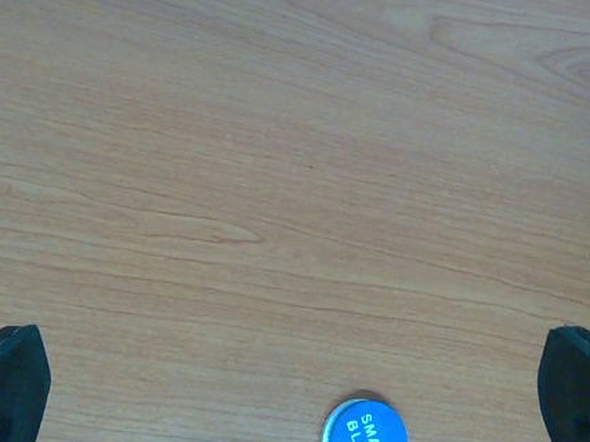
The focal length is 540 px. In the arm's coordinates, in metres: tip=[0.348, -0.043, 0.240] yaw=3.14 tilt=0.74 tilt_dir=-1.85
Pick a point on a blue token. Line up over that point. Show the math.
Blue token: pixel (364, 437)
Where the gripper would land: (197, 326)
Error right in the image ≈ 0.097 m
Error up in the image ≈ -0.062 m
Image right, in the arm's axes = (cos(yaw), sin(yaw)) = (cos(3.14), sin(3.14)) = (-1.000, 0.002)
Image up, in the arm's axes = (-sin(yaw), cos(yaw)) = (-0.002, -1.000)
Move = error right × image right + error up × image up = 0.097 × (-1.000, 0.002) + (-0.062) × (-0.002, -1.000) = (-0.097, 0.062) m
Target = tip + move = (0.348, -0.043) + (-0.097, 0.062) = (0.251, 0.019) m
Distance to move = √((-0.097)² + 0.062²) = 0.115 m
Lined up already (within 0.02 m)? 0.115 ≥ 0.02, so no
